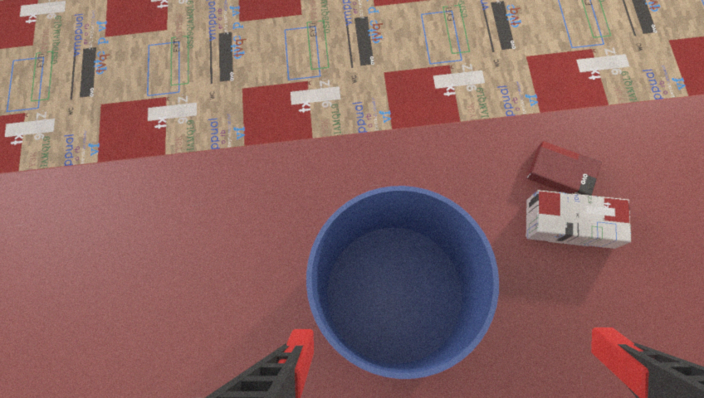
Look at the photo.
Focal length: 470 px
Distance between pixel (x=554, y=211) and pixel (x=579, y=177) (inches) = 2
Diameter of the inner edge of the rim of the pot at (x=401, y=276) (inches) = 5
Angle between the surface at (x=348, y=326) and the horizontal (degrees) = 0
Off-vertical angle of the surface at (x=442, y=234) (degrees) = 1
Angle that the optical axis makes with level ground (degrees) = 73
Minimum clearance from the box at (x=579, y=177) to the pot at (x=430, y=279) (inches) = 4
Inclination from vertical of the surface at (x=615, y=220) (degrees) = 90
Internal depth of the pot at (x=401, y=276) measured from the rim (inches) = 4
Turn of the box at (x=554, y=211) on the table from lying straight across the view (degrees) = 7
